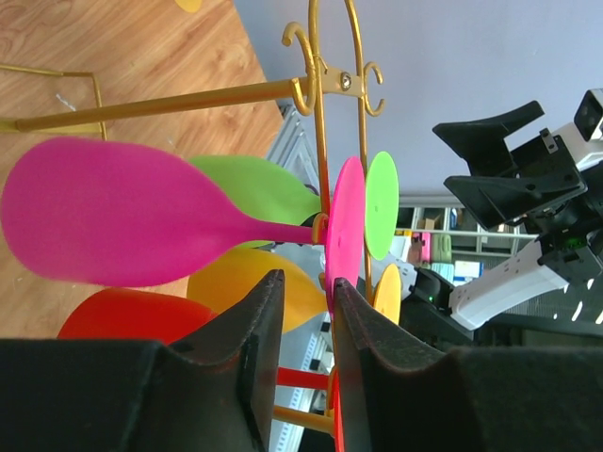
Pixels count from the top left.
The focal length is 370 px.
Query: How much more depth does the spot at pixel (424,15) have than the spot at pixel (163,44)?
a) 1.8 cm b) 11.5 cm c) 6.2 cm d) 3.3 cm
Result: b
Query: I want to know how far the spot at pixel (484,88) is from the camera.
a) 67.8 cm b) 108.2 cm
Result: a
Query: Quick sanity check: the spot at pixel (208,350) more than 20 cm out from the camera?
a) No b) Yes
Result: a
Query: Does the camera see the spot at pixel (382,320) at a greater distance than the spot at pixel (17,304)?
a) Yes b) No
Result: b
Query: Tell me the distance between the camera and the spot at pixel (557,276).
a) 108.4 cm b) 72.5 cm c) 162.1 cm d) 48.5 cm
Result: d
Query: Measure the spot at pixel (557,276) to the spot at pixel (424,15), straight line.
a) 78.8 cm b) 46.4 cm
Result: b
